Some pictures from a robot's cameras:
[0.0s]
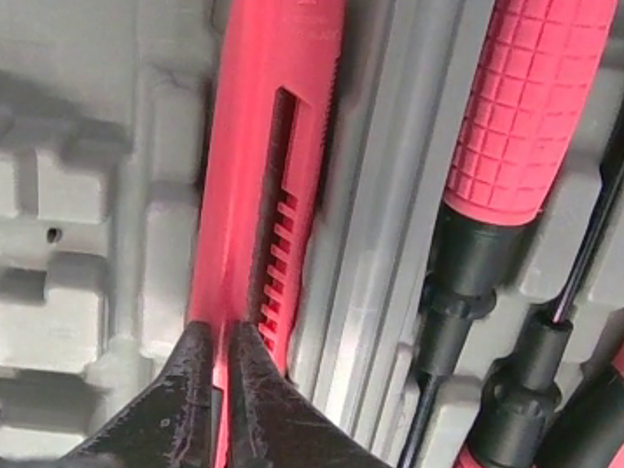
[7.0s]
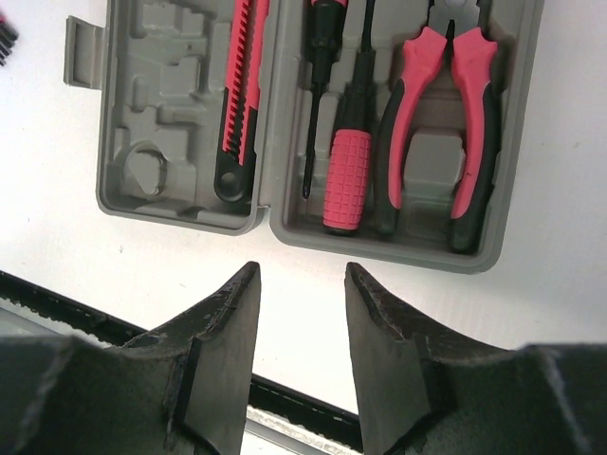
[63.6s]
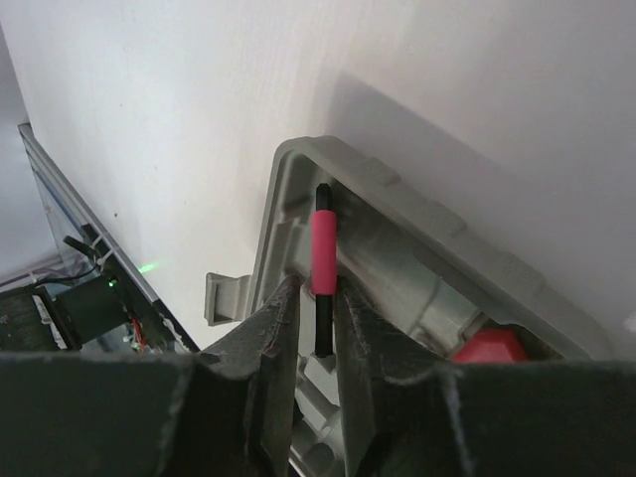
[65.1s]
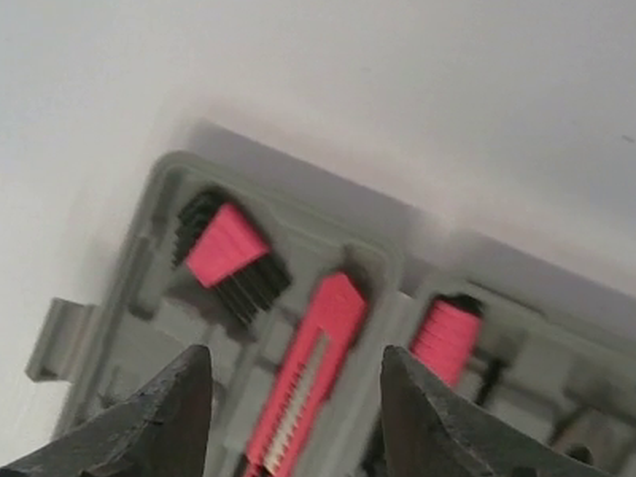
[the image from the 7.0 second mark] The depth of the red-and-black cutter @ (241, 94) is 0.22 m.
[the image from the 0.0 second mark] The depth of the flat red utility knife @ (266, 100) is 0.13 m.
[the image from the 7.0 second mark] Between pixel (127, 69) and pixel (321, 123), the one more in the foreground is pixel (321, 123).
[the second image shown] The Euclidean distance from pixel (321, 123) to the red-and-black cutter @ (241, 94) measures 0.06 m.
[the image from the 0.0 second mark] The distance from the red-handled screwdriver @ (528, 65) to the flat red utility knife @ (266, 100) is 0.05 m.
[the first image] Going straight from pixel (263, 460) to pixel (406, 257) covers 0.08 m.
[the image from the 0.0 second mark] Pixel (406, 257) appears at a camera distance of 0.14 m.
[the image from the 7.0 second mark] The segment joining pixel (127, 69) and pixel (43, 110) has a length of 0.10 m.
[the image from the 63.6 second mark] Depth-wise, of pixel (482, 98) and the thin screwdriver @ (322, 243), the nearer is pixel (482, 98).
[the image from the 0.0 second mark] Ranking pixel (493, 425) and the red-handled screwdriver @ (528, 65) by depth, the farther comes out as pixel (493, 425).
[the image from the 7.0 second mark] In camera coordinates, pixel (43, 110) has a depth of 0.29 m.
